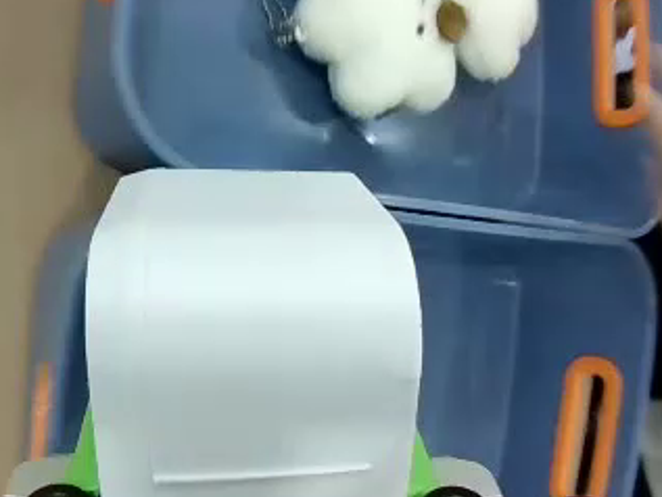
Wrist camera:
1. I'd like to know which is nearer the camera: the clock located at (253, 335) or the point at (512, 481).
clock located at (253, 335)
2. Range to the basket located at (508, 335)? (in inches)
15.8
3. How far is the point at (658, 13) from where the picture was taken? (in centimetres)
36.1
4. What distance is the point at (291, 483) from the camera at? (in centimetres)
10.4
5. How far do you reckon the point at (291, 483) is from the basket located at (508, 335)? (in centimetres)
31.5
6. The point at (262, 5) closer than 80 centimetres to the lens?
Yes.
